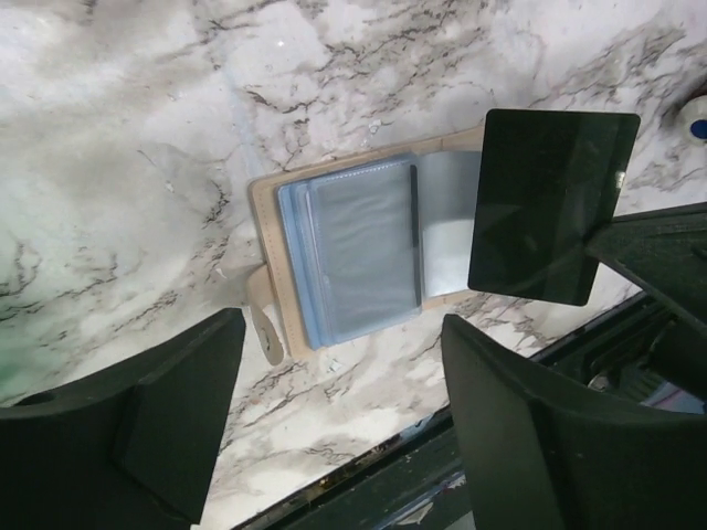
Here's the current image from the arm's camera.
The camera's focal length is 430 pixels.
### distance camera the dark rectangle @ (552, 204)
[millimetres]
178 millimetres

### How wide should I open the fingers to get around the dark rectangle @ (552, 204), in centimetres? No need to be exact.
5 centimetres

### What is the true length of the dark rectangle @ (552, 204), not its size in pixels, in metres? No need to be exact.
0.08 metres

